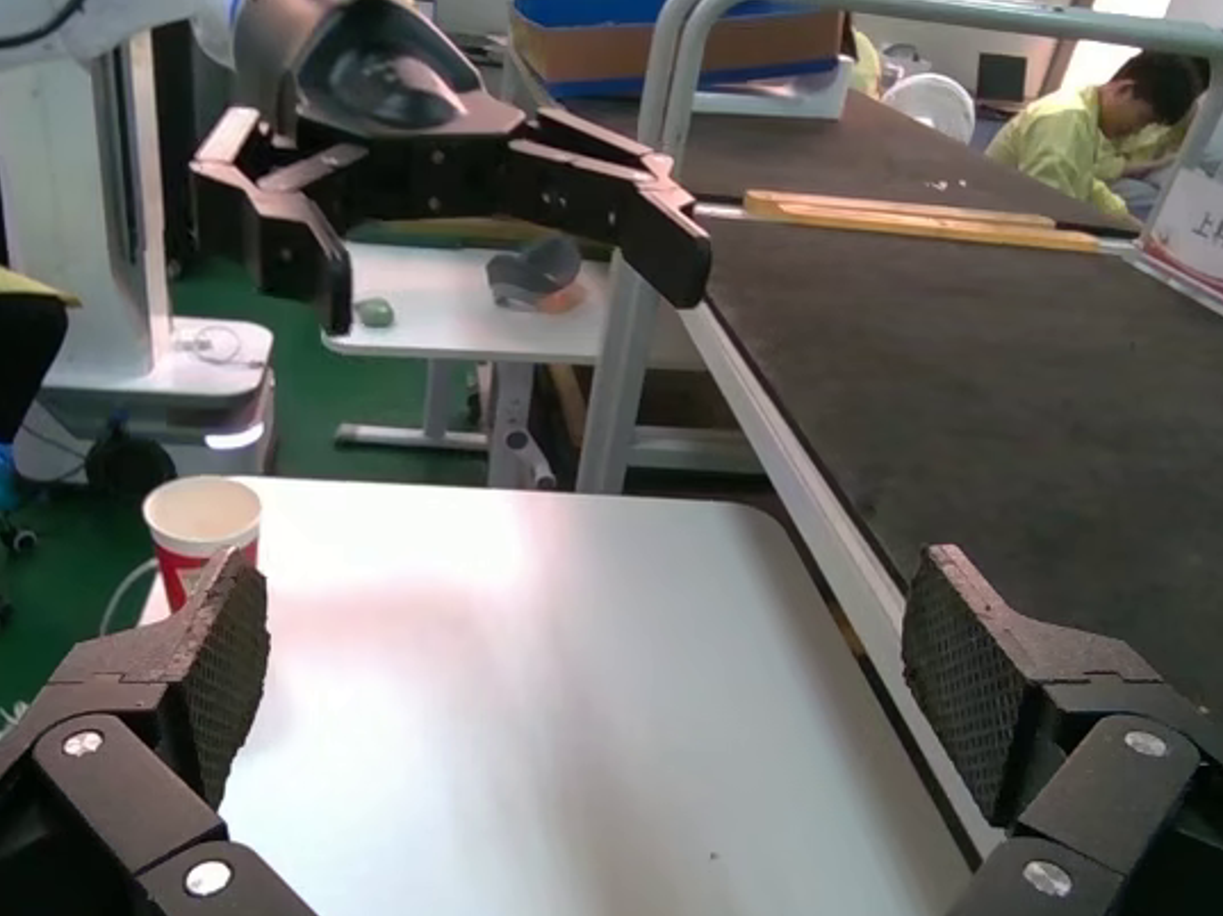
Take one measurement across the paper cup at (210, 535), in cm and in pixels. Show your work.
Real size ≈ 7.9 cm
Endpoints: (156, 550), (259, 522)
Apparent size = √((259 - 156)² + (550 - 522)²) = 107 px
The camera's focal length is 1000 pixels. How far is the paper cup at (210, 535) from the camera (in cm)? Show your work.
Depth = focal length · real size / apparent size = 1000 · 7.9 / 107 = 73.8 cm
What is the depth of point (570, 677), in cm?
80.1
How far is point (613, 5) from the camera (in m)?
2.005
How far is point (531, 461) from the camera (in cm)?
169.9
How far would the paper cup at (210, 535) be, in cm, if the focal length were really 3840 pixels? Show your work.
Depth = focal length · real size / apparent size = 3840 · 7.9 / 107 = 283.5 cm
